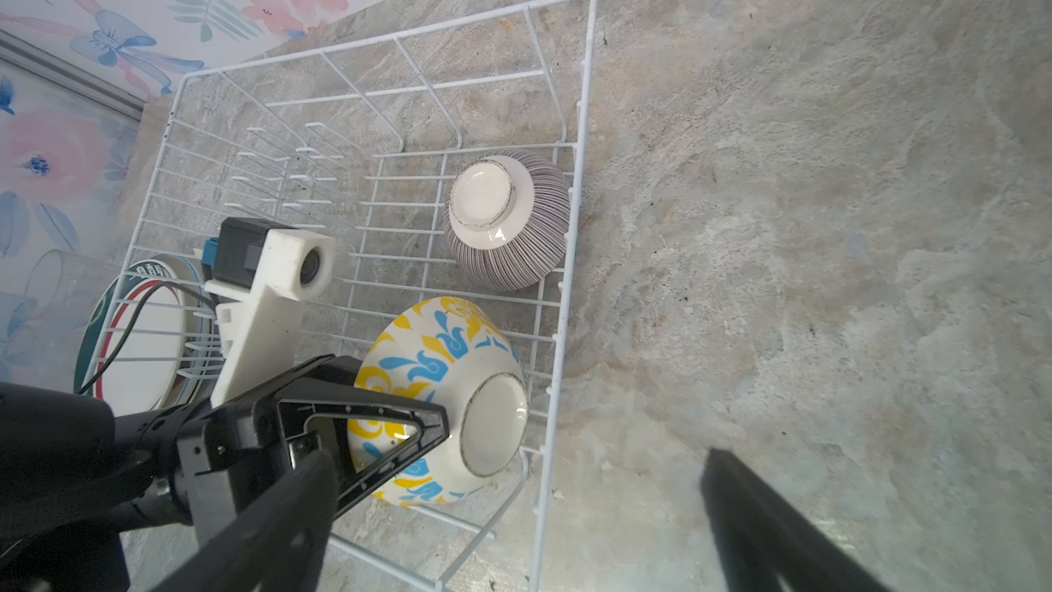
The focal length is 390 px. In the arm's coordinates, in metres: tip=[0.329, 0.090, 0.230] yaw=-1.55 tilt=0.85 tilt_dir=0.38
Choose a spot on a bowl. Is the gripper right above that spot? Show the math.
Bowl: at (443, 356)
Spot straight below the gripper: (623, 411)
Offset right in the picture ≈ -0.081 m
Offset up in the picture ≈ 0.033 m
Picture right, in the arm's axes = (cos(yaw), sin(yaw)) = (cos(-1.55), sin(-1.55)) = (0.021, -1.000)
Picture up, in the arm's axes = (-sin(yaw), cos(yaw)) = (1.000, 0.021)
Move = offset right · picture right + offset up · picture up = -0.081 · (0.021, -1.000) + 0.033 · (1.000, 0.021) = (0.031, 0.082) m
Goal = tip + move = (0.329, 0.090) + (0.031, 0.082) = (0.360, 0.172) m
Length of the move = √(0.031² + 0.082²) = 0.088 m
Lined up (within 0.02 m)? 0.088 ≥ 0.02, so no
